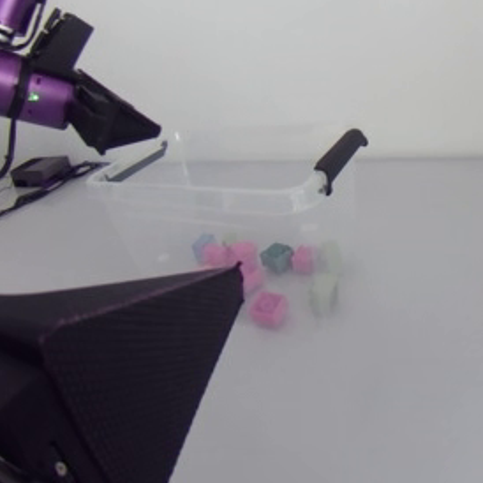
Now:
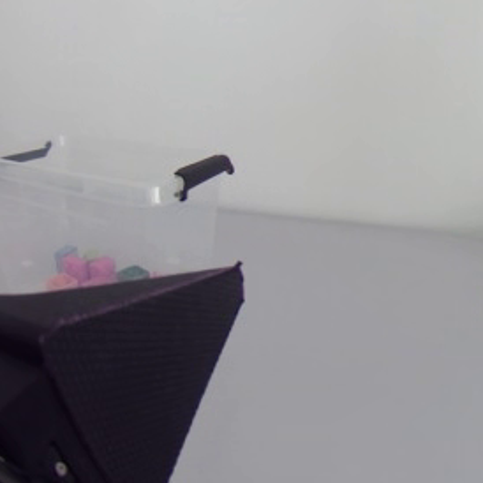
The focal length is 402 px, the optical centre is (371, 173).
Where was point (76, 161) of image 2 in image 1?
[202, 159]
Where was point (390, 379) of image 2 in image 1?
out of view
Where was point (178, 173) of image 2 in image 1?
[318, 167]
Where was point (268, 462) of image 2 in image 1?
[431, 433]
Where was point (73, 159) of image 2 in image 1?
[195, 153]
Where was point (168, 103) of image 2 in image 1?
[276, 66]
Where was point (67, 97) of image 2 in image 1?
[169, 81]
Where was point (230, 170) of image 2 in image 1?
[364, 143]
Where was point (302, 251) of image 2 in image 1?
[437, 197]
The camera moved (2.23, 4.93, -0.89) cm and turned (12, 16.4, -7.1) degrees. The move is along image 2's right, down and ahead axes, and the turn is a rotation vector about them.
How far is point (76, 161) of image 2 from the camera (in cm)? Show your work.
Same point in image 1: (202, 159)
Lens distortion: too large to triangulate
Depth ≈ 42.9 cm
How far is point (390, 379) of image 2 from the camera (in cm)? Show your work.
Same point in image 1: out of view, so can't triangulate
Depth ≈ 34.8 cm
